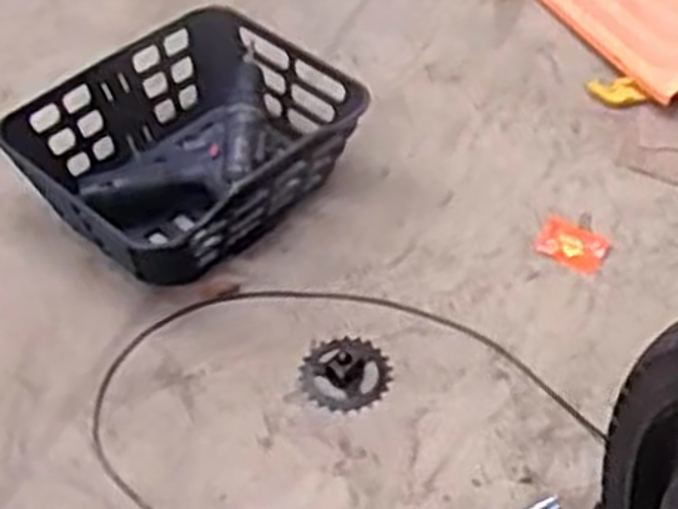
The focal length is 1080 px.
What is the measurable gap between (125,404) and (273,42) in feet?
1.505

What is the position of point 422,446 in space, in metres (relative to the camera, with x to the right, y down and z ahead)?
(0.077, 0.176, 0.990)

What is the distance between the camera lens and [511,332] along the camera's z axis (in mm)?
1088

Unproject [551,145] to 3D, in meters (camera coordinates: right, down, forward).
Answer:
(0.253, -0.130, 1.281)

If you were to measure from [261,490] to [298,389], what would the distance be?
0.108 meters

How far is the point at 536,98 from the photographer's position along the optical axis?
1335mm

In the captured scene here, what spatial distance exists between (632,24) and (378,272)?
0.515 metres

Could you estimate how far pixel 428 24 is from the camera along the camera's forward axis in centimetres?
144.2

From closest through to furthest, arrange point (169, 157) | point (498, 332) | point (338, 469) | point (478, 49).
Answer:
1. point (338, 469)
2. point (498, 332)
3. point (169, 157)
4. point (478, 49)

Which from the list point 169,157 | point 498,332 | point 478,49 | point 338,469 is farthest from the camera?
point 478,49

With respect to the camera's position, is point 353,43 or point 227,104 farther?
point 353,43

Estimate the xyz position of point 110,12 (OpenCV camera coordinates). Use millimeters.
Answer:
(-306, -324, 1479)

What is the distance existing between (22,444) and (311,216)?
38.3 cm

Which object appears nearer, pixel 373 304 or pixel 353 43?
pixel 373 304

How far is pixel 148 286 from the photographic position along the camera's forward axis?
112.5cm

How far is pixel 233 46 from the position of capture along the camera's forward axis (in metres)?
1.266

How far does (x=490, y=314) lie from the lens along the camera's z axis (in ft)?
3.612

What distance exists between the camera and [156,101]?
1.268 metres

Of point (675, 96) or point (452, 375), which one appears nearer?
point (452, 375)

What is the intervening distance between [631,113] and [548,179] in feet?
0.546

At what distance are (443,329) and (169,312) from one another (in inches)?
10.87

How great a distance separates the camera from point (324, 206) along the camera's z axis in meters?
1.204

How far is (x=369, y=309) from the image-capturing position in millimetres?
1106
